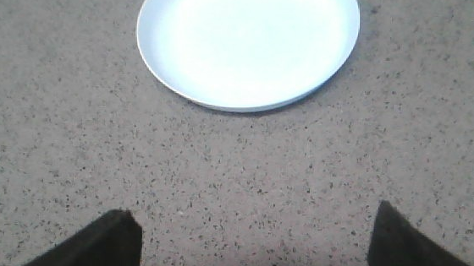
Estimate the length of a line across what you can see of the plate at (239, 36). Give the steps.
True size ≈ 17.8 cm
Edge pixels: (137, 37), (356, 37)
Size in pixels = 356 - 137 = 219 px
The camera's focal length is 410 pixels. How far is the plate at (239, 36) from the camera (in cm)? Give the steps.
Distance from the camera = focal length × true size / size in pixels = 410 × 17.8 / 219 = 33.3 cm
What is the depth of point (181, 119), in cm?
32.2
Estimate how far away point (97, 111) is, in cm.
33.0
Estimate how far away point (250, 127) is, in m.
0.315
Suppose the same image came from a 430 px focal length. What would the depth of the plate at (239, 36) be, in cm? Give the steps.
Distance from the camera = focal length × true size / size in pixels = 430 × 17.8 / 219 = 34.9 cm
